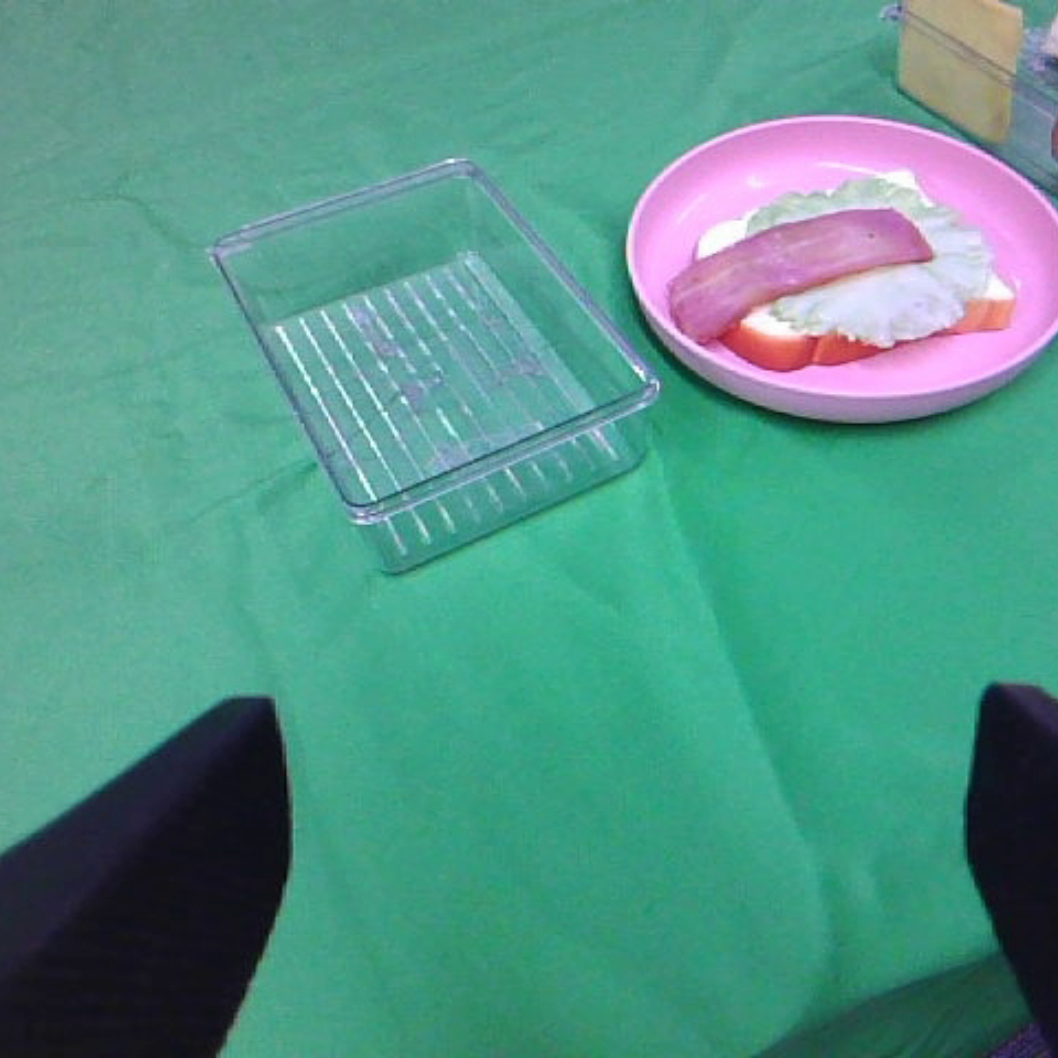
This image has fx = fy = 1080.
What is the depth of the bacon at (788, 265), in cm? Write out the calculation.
True span ≈ 12.4 cm
Edge pixels: (670, 309), (912, 220)
Span in pixels = √((912 - 670)² + (309 - 220)²) = 258 px
Depth = focal length · true span / span in pixels = 1080 · 12.4 / 258 = 51.9 cm
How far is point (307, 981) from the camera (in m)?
0.338
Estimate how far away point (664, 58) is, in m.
0.696
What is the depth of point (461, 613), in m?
0.425
